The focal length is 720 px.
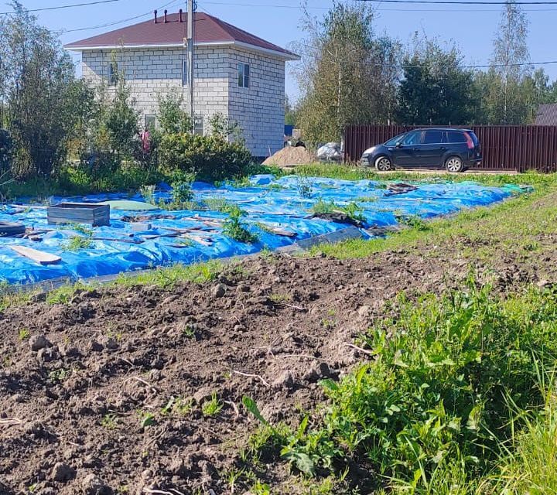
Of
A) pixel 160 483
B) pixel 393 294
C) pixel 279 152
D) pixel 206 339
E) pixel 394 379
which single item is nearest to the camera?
pixel 160 483

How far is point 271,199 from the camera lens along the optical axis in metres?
16.6

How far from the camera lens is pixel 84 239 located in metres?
10.3

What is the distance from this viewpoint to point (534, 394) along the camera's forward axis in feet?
15.0

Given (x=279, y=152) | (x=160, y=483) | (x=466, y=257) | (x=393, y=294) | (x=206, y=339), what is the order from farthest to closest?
1. (x=279, y=152)
2. (x=466, y=257)
3. (x=393, y=294)
4. (x=206, y=339)
5. (x=160, y=483)

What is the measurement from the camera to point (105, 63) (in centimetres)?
3581

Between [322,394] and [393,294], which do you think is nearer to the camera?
[322,394]

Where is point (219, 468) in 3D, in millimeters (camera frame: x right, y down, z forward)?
(-286, 1069, 3496)

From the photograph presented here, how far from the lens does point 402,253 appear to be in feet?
30.1

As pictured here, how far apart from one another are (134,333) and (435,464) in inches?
101

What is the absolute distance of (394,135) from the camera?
102 ft

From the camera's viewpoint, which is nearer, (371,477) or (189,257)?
(371,477)

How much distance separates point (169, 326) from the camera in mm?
5465

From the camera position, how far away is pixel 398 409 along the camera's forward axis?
3.83m

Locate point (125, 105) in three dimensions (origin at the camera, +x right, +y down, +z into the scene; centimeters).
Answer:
(-451, -419, 2133)

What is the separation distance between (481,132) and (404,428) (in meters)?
27.6

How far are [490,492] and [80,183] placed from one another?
1667cm

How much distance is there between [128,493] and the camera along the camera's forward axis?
3.27m

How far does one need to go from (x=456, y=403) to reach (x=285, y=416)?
99 cm

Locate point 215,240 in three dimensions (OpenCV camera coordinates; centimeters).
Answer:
(-90, -9, 1035)

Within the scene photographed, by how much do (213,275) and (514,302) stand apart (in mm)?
2969

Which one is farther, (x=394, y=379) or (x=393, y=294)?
(x=393, y=294)

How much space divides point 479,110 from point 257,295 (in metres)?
44.9
